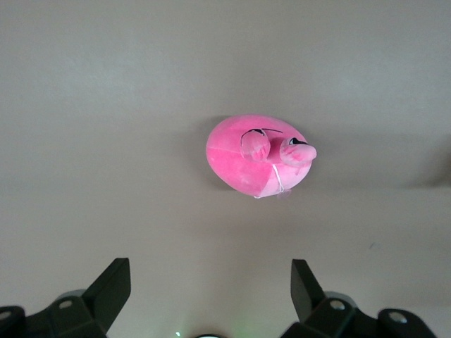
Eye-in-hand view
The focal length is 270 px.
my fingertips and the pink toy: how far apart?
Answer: about 24.5 centimetres
